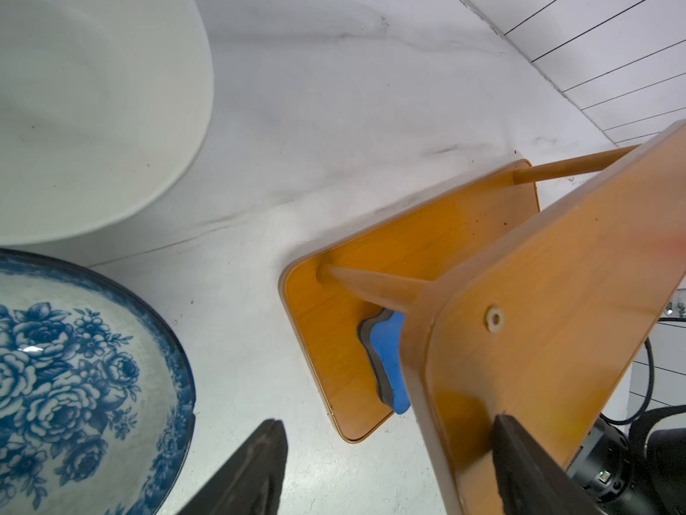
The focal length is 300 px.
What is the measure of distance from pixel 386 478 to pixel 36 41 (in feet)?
1.07

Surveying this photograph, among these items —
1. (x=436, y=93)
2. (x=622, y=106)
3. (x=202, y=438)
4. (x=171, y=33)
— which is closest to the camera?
(x=171, y=33)

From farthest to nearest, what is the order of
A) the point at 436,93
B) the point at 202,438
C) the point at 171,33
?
the point at 436,93, the point at 202,438, the point at 171,33

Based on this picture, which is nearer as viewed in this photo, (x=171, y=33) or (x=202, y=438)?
(x=171, y=33)

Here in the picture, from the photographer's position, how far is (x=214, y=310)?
0.19 meters

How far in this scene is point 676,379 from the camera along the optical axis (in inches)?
18.95

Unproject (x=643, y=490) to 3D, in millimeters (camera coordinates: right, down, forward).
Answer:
(203, 149, 177)

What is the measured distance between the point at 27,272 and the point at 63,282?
0.01 meters

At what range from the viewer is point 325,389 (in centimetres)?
21.2

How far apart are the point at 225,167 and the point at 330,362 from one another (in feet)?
0.45

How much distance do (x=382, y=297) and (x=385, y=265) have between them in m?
0.10

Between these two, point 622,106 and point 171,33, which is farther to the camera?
point 622,106

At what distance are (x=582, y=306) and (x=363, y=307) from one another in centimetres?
13.8

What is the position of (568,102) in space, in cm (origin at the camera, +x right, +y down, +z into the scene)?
(30.1, -19.4, 36.5)

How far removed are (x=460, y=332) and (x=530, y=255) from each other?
1.61 inches

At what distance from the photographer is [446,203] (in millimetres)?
260

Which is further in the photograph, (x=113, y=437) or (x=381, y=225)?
(x=381, y=225)

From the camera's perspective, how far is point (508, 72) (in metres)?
0.30

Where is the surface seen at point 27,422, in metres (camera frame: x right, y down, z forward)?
(-0.136, 0.067, 0.148)

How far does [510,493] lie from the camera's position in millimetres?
74

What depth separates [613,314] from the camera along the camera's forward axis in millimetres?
133

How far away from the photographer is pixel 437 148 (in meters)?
0.26

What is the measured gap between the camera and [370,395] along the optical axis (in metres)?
0.23
